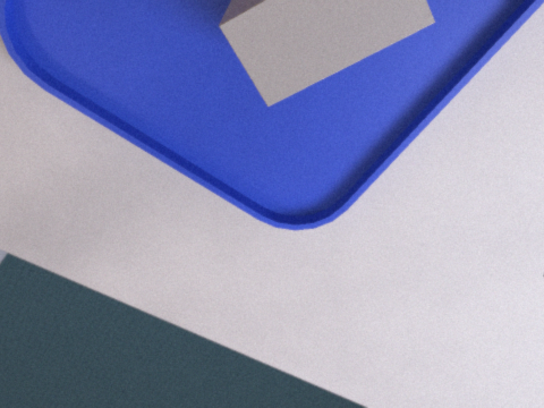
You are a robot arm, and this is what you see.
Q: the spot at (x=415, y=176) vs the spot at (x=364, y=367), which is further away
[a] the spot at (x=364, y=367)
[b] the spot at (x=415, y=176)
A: [a] the spot at (x=364, y=367)
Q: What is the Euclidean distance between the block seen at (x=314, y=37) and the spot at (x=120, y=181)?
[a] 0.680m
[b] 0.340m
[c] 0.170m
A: [c] 0.170m
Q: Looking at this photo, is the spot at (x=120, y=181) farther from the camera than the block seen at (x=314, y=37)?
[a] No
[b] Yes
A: [b] Yes
